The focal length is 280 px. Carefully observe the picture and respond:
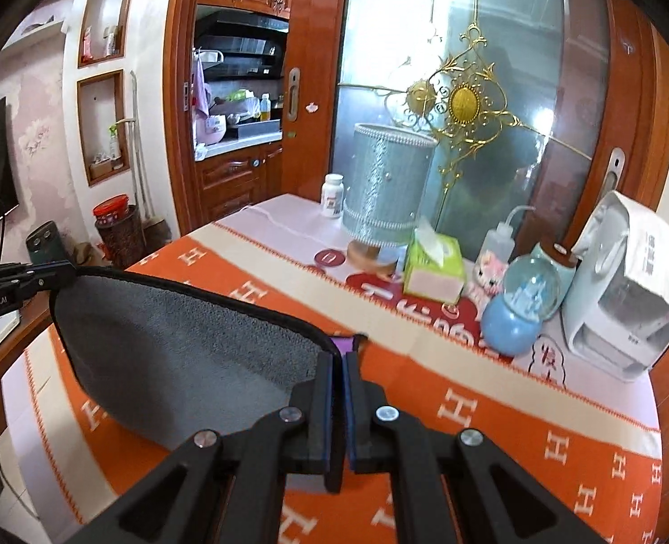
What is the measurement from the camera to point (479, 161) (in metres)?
0.494

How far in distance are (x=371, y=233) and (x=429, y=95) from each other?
363 mm

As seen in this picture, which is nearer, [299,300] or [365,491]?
[365,491]

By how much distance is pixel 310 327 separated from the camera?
12.9 centimetres

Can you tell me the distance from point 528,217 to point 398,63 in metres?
0.448

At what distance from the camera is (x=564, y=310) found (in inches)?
15.97

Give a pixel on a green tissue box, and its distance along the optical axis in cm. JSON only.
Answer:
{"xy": [432, 266], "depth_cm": 42.2}

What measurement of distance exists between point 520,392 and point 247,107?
180.3cm

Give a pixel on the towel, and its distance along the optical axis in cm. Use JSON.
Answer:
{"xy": [178, 338], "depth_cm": 14.0}

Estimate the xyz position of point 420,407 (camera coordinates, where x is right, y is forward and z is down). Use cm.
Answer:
(10.3, 28.6, 16.0)

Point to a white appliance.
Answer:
(627, 302)

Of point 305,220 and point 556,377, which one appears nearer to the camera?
point 556,377

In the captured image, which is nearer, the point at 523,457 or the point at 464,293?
the point at 523,457

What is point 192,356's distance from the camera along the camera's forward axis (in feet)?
0.451

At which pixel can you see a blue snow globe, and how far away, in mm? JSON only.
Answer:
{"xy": [521, 311], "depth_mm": 328}

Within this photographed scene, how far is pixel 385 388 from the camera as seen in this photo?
30.7 cm

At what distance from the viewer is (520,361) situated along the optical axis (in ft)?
1.129

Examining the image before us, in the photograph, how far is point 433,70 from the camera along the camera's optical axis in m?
0.452

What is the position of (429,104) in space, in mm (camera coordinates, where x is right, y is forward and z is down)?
(208, 499, -371)

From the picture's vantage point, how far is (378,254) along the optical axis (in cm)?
51.3

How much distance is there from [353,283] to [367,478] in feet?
1.024
